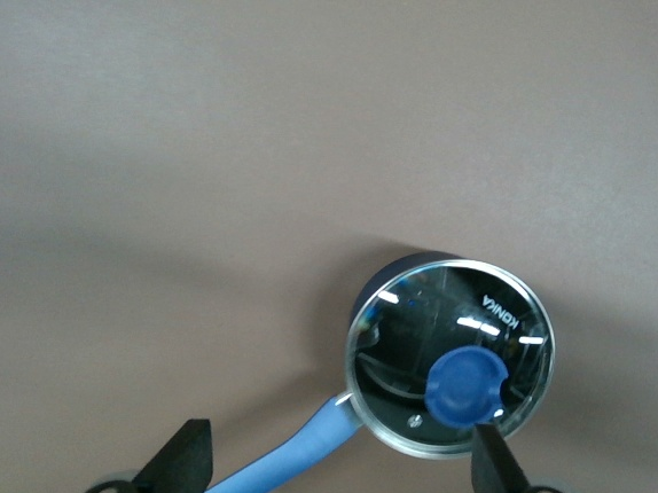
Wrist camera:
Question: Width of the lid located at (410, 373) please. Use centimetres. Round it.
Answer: 17

